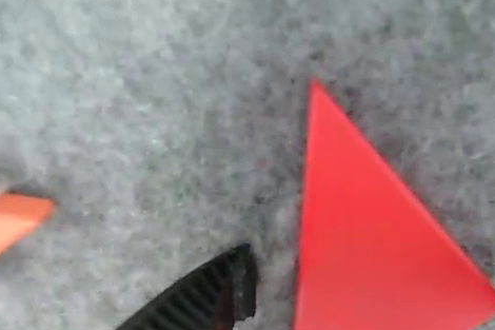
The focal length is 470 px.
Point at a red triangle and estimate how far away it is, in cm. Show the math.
Position in the image: (389, 291)
Edge pixels: (299, 258), (478, 270)
Apparent size = sqrt((478 - 299)**2 + (270 - 258)**2) = 179 px
True size ~ 4.1 cm
Depth = focal length * true size / apparent size = 470 * 4.1 / 179 = 10.8 cm
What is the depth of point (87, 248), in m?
0.12
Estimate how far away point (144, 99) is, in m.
0.10
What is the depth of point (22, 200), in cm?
10.7
